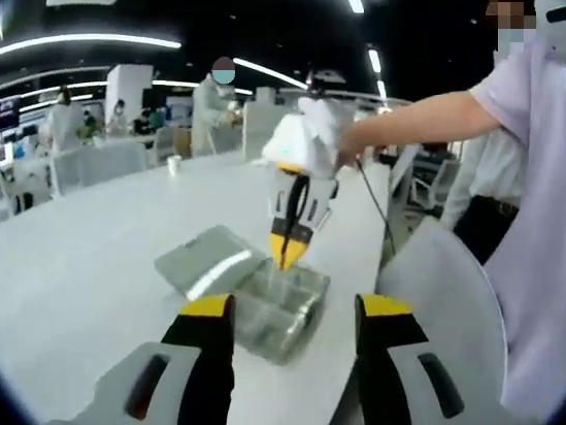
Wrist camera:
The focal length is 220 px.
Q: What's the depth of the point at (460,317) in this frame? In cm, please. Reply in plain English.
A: In camera coordinates, the point at (460,317) has a depth of 18.2 cm.
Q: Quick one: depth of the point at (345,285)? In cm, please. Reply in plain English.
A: Along the camera's viewing axis, the point at (345,285) is 39.0 cm out.
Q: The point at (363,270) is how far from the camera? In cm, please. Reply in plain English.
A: From where the picture was taken, the point at (363,270) is about 43.3 cm away.
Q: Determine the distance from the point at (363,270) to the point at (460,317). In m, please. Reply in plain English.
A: The straight-line distance between the point at (363,270) and the point at (460,317) is 0.255 m.
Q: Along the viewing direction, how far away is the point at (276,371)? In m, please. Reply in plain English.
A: The estimated depth of the point at (276,371) from the camera is 0.226 m.
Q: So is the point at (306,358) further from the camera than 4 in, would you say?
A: yes
